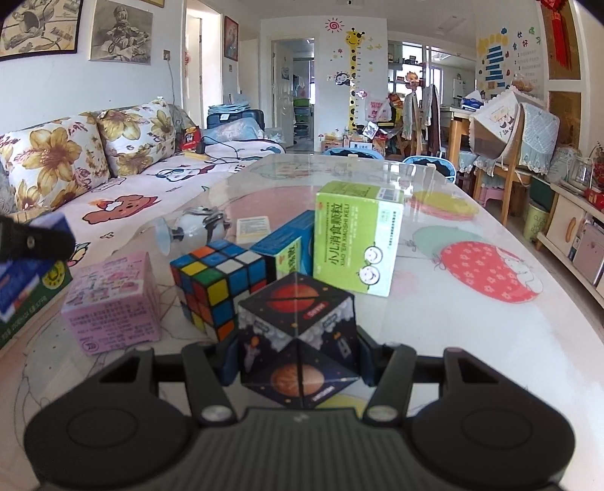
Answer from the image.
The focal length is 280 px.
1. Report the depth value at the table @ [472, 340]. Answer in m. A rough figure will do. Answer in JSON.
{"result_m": 0.18}
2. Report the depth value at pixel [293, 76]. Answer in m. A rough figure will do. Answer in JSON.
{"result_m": 4.36}
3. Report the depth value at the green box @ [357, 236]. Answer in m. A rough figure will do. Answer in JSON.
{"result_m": 0.22}
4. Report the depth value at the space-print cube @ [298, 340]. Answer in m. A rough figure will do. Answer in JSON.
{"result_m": 0.10}
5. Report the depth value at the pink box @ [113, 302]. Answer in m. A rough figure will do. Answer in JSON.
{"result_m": 0.16}
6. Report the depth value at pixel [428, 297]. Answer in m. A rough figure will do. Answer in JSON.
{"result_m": 0.23}
